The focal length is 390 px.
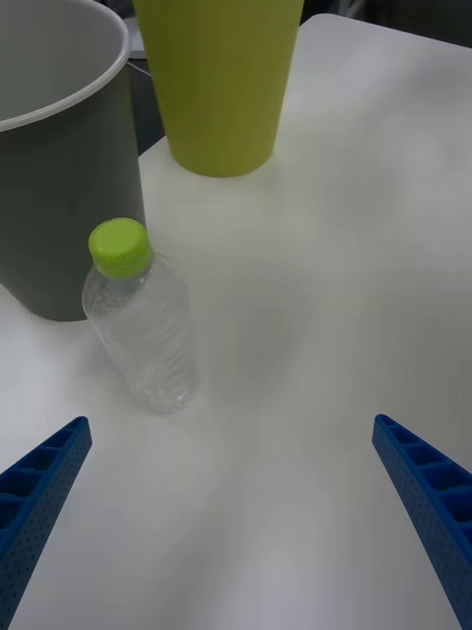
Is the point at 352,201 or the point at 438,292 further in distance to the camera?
the point at 352,201

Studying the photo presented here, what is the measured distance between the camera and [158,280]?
223 mm

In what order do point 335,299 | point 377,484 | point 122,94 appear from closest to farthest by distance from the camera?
point 122,94
point 377,484
point 335,299

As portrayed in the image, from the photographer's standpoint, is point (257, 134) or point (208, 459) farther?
point (257, 134)

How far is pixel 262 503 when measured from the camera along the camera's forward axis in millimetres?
320

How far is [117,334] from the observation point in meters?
0.237

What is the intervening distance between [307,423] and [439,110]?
0.607 m

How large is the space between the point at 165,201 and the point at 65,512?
1.242 ft

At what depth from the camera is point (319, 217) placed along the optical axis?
505 millimetres

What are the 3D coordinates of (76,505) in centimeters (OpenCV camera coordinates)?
(-13.1, 15.5, 31.6)

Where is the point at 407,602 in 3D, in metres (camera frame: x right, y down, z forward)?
(0.130, 0.214, 0.287)

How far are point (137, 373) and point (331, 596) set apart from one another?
0.222 metres

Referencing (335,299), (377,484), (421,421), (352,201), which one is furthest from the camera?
(352,201)

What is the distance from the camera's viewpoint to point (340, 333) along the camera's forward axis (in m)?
0.411

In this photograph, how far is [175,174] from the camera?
55.0cm

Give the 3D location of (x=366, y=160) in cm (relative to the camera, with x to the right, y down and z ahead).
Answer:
(19.6, -23.2, 57.2)

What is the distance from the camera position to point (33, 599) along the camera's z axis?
0.283 meters

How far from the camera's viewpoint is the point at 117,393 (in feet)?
1.214

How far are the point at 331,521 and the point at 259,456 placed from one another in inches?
3.06

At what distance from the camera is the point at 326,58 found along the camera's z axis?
74.6cm

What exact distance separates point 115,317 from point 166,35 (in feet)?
1.095

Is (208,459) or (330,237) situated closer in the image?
(208,459)

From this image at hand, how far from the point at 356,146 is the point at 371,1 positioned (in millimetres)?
2380
